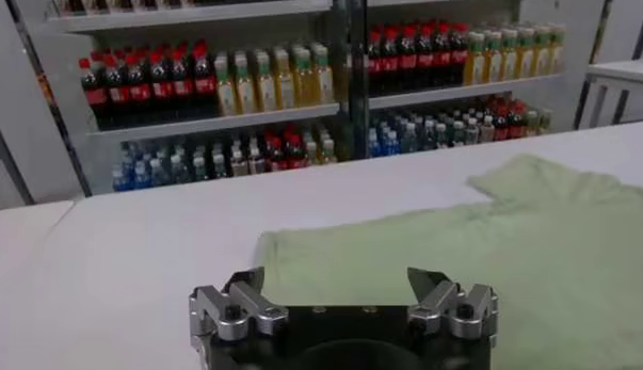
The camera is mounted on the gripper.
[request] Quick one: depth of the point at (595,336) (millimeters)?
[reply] 308
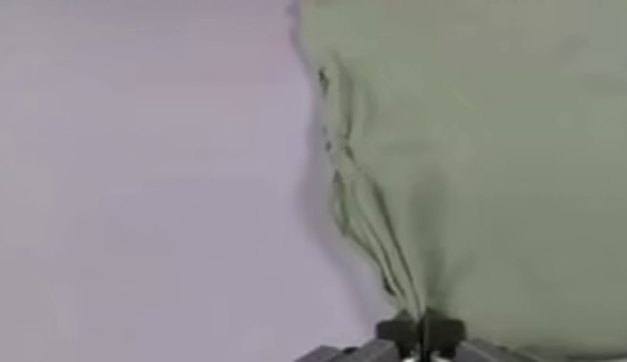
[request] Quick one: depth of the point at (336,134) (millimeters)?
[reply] 366
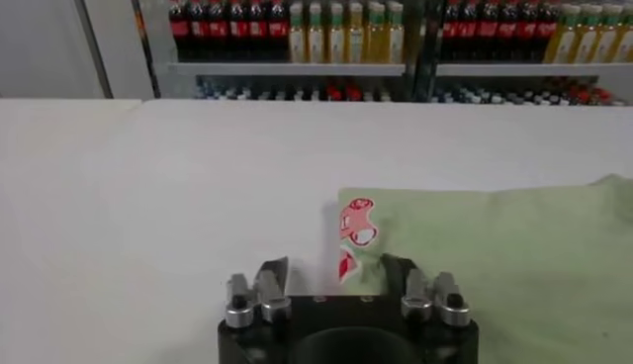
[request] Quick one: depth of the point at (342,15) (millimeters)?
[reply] 1172
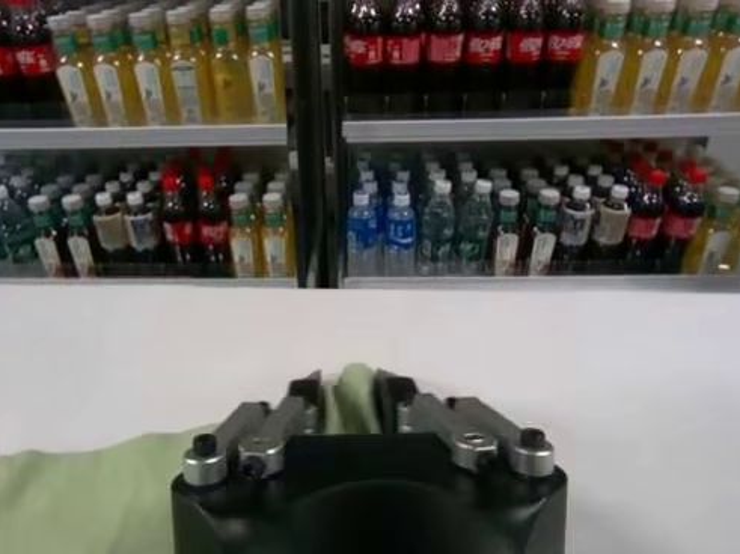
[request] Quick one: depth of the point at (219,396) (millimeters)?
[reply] 229
